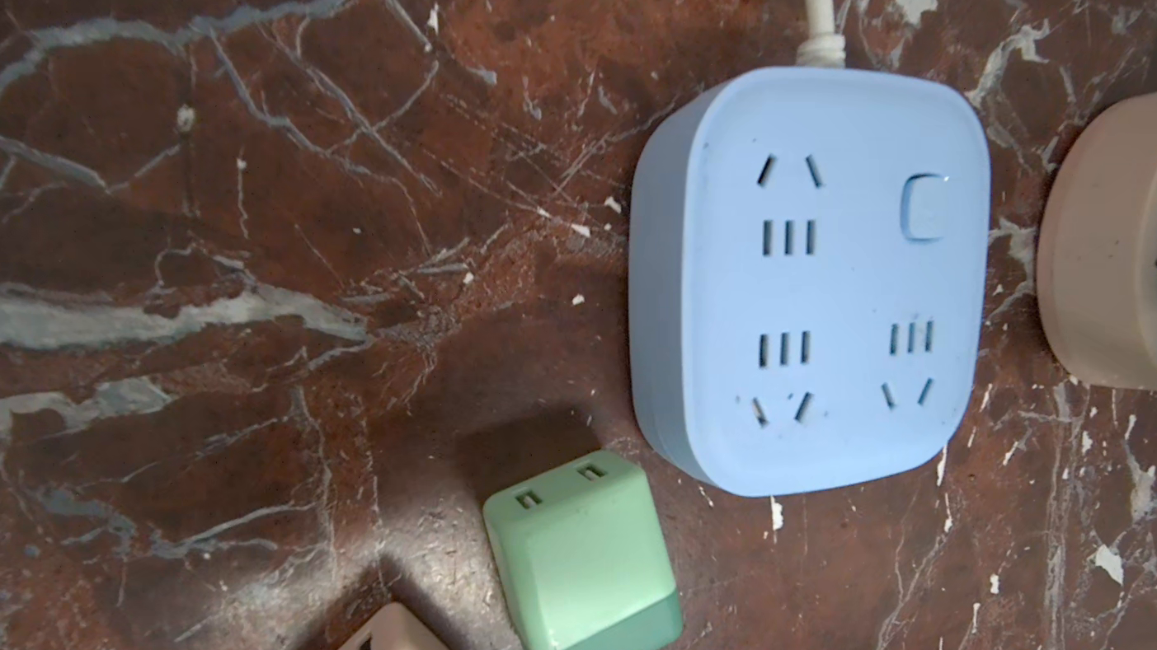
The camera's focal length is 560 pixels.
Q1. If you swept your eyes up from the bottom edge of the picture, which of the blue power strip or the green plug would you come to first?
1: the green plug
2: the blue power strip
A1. 1

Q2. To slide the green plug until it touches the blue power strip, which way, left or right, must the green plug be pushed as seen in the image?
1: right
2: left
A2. 1

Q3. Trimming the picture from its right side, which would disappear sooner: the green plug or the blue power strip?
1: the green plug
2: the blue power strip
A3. 2

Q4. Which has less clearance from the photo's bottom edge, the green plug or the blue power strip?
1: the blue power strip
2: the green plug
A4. 2

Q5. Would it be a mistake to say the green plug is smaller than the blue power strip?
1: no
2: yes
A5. 1

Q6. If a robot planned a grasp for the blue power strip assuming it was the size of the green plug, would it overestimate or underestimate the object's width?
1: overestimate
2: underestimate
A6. 2

